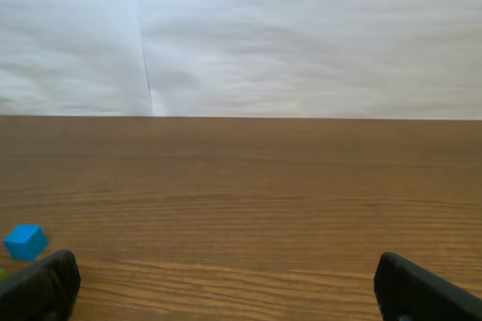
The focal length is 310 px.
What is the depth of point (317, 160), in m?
0.48
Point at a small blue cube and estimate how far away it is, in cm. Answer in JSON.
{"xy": [24, 241], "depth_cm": 32.0}
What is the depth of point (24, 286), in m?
0.07
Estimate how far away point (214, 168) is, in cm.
47.0
